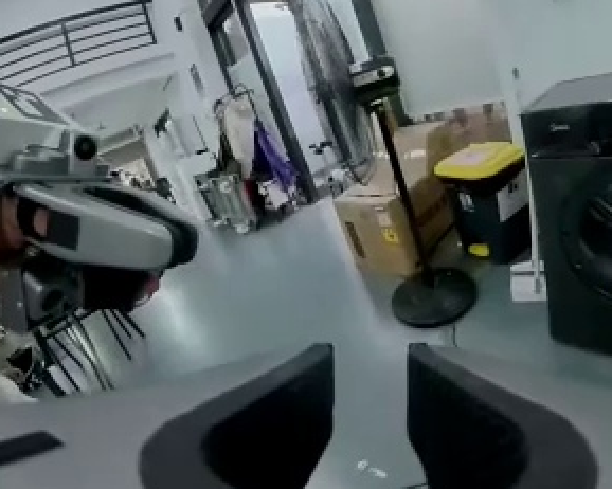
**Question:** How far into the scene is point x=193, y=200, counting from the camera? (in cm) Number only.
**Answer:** 513.0

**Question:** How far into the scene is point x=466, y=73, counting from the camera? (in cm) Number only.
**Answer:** 158.5

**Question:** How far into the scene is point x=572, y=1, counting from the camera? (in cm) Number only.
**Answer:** 76.2

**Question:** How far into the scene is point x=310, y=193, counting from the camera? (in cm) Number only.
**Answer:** 361.2

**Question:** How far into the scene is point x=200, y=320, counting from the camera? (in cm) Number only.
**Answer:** 232.5

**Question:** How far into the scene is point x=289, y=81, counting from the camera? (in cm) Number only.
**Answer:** 322.9

